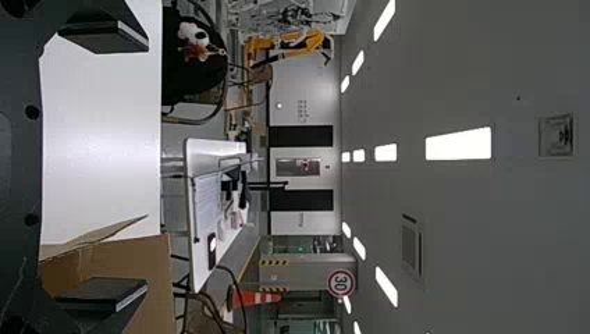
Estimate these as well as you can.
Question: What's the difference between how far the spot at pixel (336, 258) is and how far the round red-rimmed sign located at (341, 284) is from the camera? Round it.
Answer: ~3.3m

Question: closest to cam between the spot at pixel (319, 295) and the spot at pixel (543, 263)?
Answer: The spot at pixel (543, 263)

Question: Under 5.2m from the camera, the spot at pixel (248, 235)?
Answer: No

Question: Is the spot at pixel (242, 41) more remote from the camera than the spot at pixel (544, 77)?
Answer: Yes

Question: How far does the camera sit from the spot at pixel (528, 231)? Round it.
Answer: ~2.1m

